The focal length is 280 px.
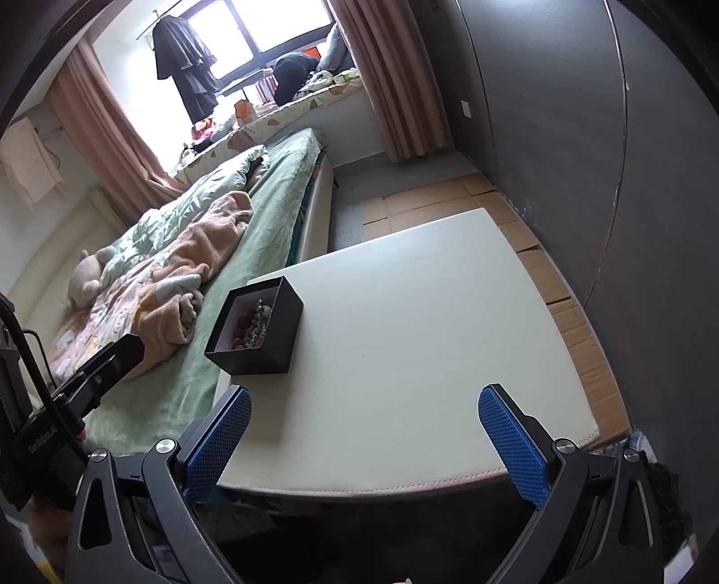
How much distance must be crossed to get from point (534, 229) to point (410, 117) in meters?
0.977

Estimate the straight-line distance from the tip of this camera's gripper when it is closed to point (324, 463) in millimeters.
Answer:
158

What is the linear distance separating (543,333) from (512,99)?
84.0 cm

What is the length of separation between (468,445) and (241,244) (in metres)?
0.622

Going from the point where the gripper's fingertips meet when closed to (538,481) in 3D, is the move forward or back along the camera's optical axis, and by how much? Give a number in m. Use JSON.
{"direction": "back", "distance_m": 0.074}

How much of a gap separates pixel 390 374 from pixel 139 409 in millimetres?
490

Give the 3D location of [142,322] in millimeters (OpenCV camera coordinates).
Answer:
(-417, 24, 399)

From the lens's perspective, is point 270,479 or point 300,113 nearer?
point 270,479

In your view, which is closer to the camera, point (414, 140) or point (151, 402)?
point (151, 402)

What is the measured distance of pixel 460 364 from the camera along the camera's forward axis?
0.833ft

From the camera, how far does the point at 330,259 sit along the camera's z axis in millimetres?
435

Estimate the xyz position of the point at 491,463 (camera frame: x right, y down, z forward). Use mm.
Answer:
(105, 126, 184)

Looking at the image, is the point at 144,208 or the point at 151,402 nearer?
the point at 151,402

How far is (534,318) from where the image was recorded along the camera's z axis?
247 millimetres

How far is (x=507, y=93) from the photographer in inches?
23.72

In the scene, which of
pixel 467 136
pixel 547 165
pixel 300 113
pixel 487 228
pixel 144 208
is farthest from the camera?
pixel 144 208

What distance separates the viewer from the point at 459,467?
0.193m

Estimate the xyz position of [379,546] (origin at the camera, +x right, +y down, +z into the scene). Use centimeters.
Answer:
(3.5, 54.8, 46.6)

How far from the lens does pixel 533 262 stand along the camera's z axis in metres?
0.798

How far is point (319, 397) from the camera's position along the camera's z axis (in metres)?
0.286

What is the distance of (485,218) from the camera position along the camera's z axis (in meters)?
0.364

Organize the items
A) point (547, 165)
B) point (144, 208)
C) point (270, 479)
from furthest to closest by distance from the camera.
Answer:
point (144, 208), point (547, 165), point (270, 479)

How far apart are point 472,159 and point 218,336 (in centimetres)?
150.6

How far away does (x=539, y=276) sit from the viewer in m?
0.757

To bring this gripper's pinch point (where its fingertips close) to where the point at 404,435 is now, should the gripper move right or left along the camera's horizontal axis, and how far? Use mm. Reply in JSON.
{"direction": "right", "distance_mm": 35}

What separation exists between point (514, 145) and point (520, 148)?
0.043m

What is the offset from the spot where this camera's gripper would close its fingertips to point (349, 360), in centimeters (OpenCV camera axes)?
(-1.7, 2.0, 17.4)
